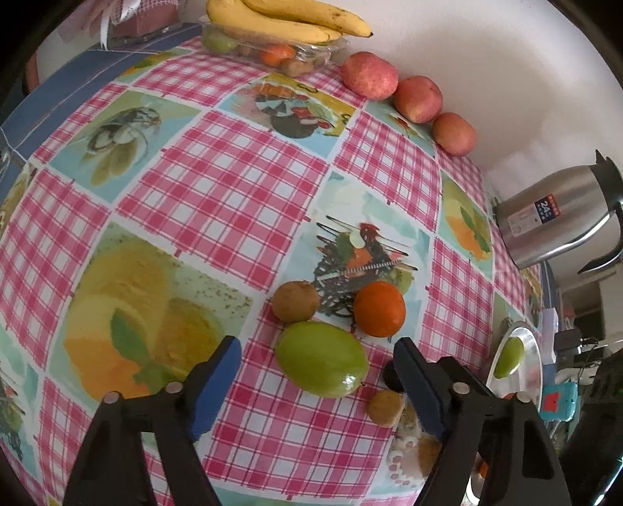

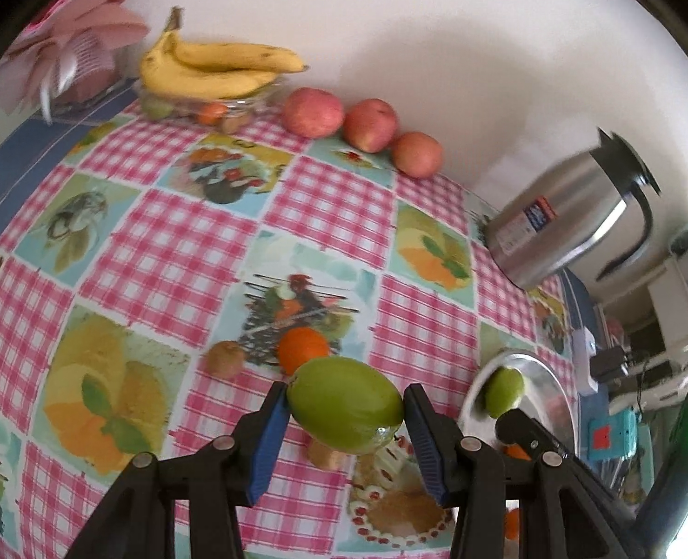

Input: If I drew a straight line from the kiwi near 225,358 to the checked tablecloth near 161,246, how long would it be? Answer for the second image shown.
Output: 4.6 inches
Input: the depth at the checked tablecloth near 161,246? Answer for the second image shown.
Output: 8.0 inches
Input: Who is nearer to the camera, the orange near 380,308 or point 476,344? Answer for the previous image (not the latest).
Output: The orange near 380,308
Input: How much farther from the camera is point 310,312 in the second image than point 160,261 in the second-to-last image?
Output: 4.0 inches
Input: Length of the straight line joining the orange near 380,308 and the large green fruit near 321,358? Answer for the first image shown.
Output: 1.9 inches
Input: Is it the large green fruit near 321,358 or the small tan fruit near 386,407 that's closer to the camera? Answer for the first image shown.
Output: The large green fruit
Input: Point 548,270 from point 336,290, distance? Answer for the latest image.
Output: 12.1 inches
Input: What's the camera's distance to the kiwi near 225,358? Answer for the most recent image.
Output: 6.4 inches
